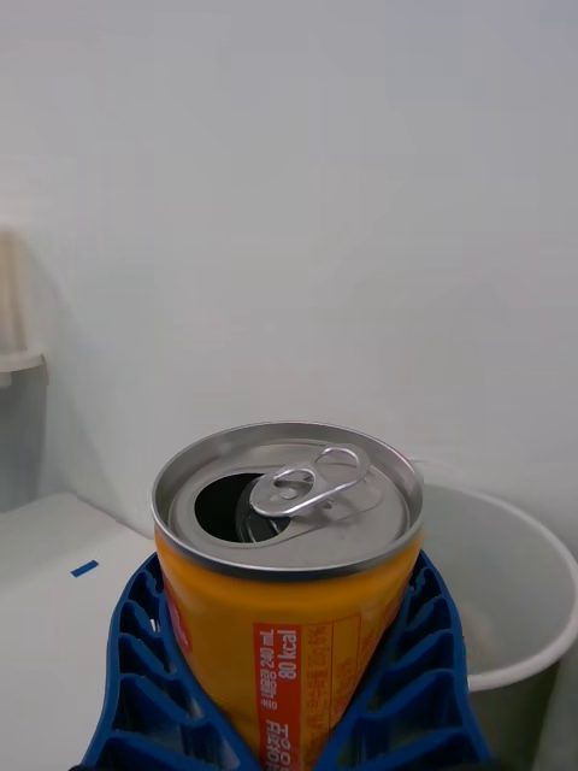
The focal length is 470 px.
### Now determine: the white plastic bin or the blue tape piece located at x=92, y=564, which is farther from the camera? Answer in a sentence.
Out of the white plastic bin and the blue tape piece located at x=92, y=564, the one further from the camera is the blue tape piece.

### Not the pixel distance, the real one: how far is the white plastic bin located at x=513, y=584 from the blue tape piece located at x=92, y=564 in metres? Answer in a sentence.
Between the white plastic bin located at x=513, y=584 and the blue tape piece located at x=92, y=564, the distance is 0.551 m.

